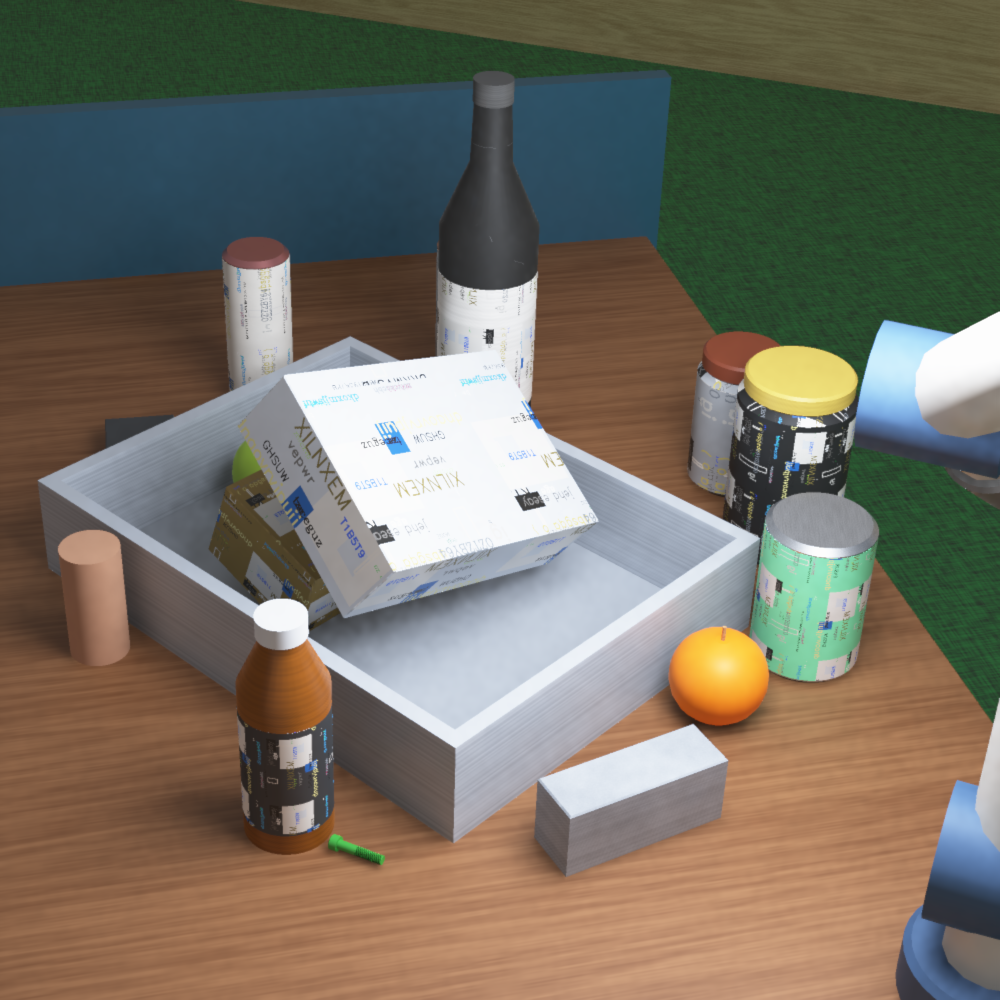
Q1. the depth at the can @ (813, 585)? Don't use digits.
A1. Forty-seven inches

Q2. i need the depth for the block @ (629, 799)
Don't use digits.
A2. Forty-two inches

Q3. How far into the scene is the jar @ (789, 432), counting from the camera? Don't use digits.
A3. Fifty inches

